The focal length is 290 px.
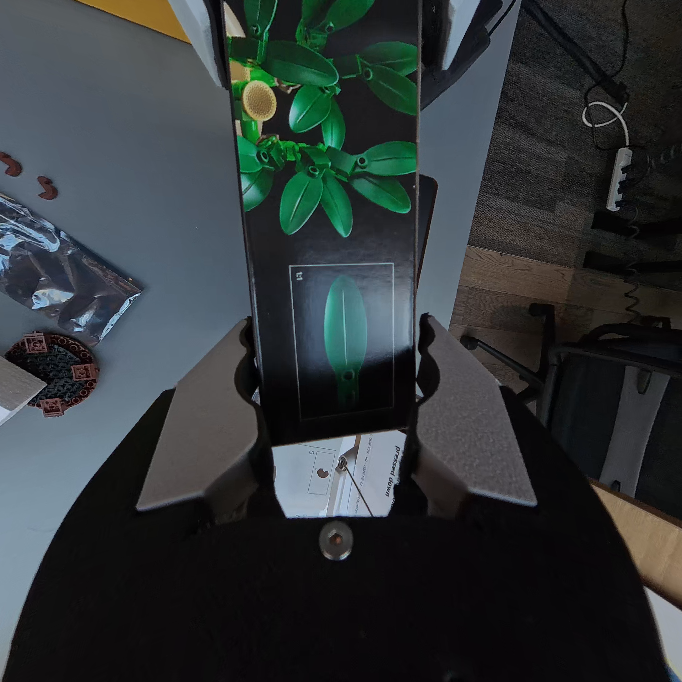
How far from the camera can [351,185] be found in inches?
3.70

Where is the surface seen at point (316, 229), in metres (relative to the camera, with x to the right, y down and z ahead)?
(-0.008, -0.037, 0.095)

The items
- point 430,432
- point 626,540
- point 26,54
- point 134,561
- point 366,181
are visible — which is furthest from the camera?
point 26,54

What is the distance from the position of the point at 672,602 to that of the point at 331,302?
0.569 ft

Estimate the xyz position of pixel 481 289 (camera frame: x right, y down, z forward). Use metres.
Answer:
(0.623, -0.229, 1.267)

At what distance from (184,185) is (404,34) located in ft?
0.961

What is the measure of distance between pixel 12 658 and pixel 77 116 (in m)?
0.402

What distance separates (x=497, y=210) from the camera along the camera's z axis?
122.2 cm

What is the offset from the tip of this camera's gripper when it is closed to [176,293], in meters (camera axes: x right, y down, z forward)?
(-0.182, -0.040, 0.166)

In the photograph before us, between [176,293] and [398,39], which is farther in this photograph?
[176,293]

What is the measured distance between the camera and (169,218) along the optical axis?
0.305 meters

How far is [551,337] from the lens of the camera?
4.001 ft

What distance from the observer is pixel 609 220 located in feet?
4.389

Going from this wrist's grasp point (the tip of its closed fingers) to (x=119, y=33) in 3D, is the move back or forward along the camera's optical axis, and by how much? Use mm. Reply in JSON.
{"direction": "forward", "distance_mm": 116}

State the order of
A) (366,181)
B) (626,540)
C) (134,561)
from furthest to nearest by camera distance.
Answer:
(626,540), (366,181), (134,561)

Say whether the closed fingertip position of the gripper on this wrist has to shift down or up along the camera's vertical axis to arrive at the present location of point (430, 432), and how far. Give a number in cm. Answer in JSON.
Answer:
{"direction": "down", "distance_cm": 3.7}

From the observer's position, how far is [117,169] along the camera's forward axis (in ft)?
0.941

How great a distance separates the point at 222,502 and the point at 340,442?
349mm

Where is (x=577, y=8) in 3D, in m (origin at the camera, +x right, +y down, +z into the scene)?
(0.965, -1.356, 1.166)

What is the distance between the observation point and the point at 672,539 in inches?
4.41

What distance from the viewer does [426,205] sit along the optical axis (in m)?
0.373

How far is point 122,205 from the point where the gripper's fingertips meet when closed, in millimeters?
292

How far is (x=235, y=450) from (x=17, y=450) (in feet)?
1.345

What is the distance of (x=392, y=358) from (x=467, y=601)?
0.072 m

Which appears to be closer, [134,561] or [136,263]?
[134,561]

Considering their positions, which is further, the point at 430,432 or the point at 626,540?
the point at 626,540

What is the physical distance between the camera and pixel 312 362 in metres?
0.102
